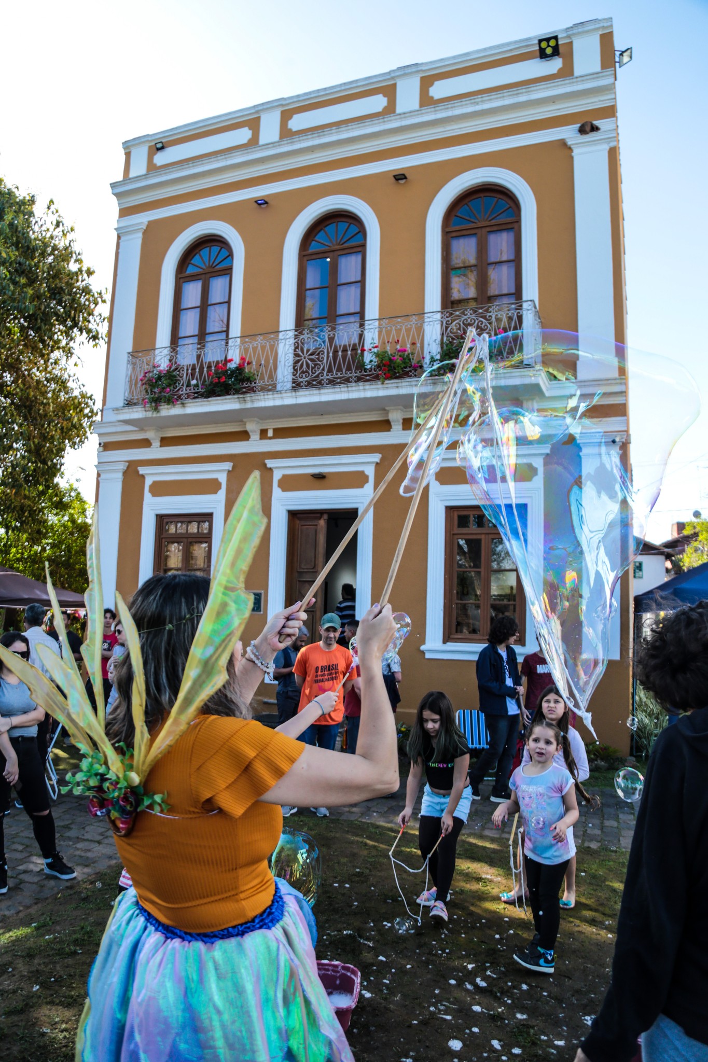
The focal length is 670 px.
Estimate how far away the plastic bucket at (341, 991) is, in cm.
297.1
